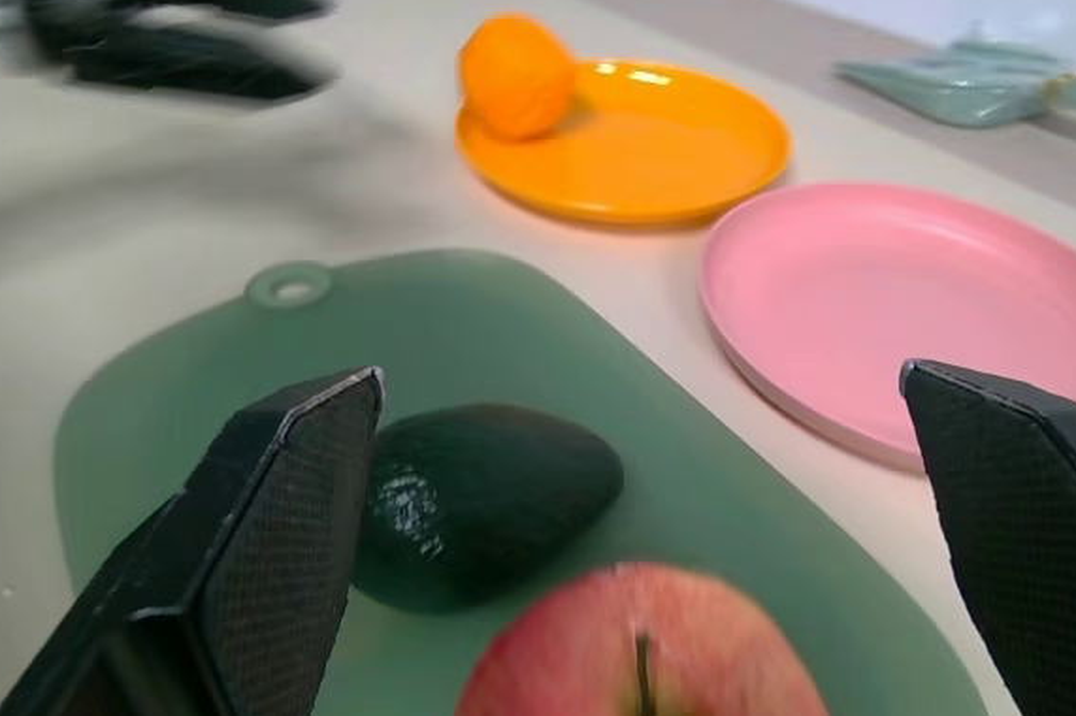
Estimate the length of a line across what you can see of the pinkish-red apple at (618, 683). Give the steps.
Actual size ~ 6.6 cm
Opposite edges: (470, 683), (813, 683)
Size in pixels = 813 - 470 = 343 px
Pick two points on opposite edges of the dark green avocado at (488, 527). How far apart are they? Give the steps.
Actual size ~ 5.6 cm
Opposite edges: (476, 604), (508, 407)
Size in pixels = sqrt((508 - 476)**2 + (604 - 407)**2) = 200 px
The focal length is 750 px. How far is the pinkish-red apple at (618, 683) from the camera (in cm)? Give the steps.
Distance = focal length * actual size / size in pixels = 750 * 6.6 / 343 = 14.4 cm
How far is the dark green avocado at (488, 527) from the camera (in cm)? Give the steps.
Distance = focal length * actual size / size in pixels = 750 * 5.6 / 200 = 21.0 cm
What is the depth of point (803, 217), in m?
0.38
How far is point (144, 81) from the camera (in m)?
0.26
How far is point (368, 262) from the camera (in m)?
0.35
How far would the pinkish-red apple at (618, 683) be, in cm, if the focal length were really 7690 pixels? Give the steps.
Distance = focal length * actual size / size in pixels = 7690 * 6.6 / 343 = 148.0 cm
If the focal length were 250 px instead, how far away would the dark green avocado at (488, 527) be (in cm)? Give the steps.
Distance = focal length * actual size / size in pixels = 250 * 5.6 / 200 = 7.0 cm
